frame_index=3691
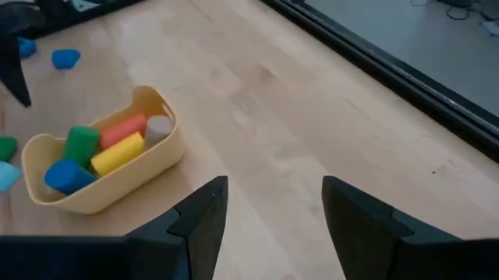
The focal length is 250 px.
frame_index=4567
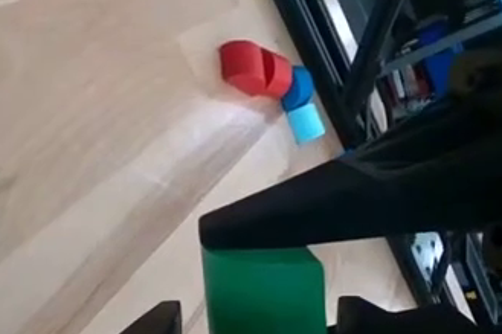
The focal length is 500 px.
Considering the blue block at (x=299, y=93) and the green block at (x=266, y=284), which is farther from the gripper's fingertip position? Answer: blue block
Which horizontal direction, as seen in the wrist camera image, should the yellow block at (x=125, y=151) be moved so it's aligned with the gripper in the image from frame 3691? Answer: right
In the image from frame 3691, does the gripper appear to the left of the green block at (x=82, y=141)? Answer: no
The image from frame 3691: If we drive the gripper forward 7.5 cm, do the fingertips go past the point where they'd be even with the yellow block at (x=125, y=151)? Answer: no
